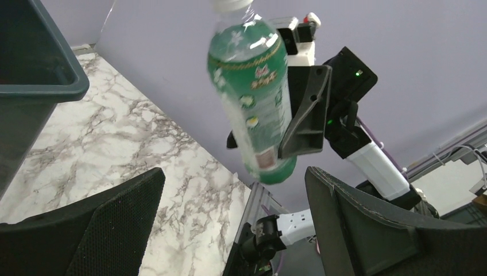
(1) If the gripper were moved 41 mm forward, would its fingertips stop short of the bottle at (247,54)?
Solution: Yes.
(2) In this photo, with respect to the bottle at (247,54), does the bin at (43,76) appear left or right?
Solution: Left.
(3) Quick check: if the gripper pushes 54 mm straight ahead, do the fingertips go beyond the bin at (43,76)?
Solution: No.
